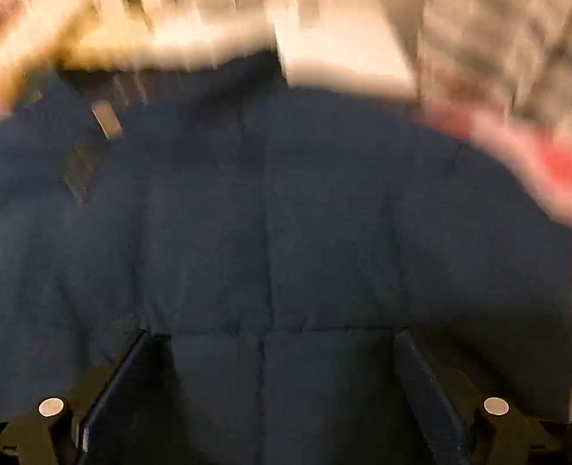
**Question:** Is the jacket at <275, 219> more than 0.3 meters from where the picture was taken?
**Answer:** no

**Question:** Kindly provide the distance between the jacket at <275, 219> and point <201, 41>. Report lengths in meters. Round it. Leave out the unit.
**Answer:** 0.61

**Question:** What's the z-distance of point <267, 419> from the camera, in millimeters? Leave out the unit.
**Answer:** 99

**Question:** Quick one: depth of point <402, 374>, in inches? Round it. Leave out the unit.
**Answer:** 4

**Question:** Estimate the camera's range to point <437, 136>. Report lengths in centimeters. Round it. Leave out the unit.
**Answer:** 19

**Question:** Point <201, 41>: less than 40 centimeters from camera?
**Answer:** no

